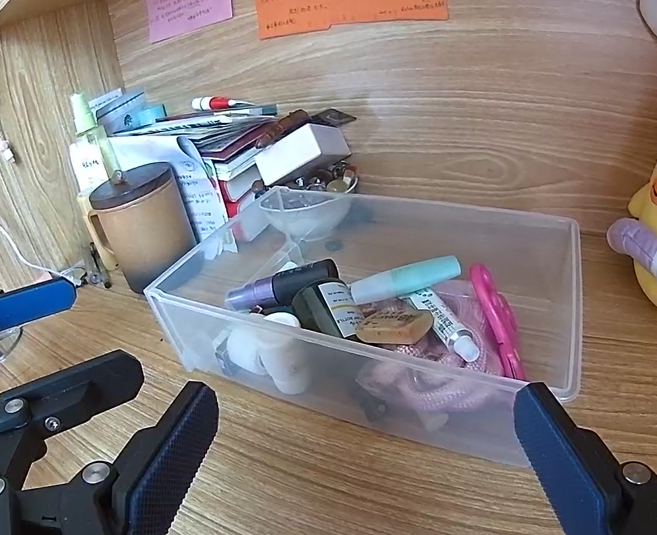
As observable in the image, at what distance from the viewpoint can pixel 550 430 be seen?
0.081m

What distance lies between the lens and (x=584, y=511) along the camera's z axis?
0.059 metres

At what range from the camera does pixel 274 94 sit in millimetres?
434

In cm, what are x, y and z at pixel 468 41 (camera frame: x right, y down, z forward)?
(12.3, -20.7, 31.5)

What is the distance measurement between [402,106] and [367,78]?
46 millimetres

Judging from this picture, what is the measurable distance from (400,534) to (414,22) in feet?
1.304

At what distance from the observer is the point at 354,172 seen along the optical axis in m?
0.400

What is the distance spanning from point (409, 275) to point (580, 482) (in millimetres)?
193

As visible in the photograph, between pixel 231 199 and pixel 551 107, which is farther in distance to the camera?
pixel 231 199

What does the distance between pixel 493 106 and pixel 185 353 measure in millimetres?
339

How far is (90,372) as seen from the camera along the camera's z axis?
0.371ft

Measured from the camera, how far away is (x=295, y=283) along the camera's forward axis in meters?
0.279

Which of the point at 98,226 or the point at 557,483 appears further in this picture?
the point at 98,226

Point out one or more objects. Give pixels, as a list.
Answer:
- pink cord [425, 383]

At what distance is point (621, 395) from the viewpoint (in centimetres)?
20.1

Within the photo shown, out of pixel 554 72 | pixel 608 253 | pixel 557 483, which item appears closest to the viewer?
pixel 557 483

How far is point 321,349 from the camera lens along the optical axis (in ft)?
0.637

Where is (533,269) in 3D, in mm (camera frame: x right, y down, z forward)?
(153, 0, 279)
